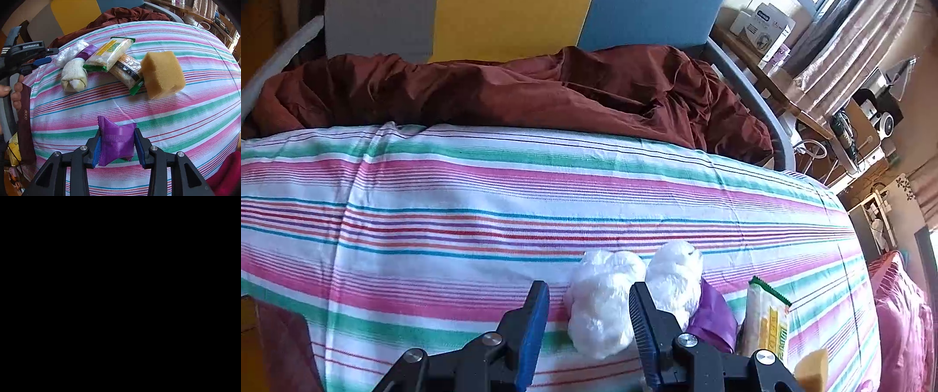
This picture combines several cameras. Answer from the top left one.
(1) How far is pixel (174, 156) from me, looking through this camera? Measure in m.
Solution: About 0.063m.
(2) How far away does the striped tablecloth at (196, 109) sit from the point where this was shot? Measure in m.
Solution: About 0.120m.
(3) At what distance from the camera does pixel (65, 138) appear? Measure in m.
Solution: About 0.140m.
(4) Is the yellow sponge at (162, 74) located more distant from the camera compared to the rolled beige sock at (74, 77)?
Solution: No.
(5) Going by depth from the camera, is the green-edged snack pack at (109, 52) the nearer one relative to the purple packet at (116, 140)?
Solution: No.
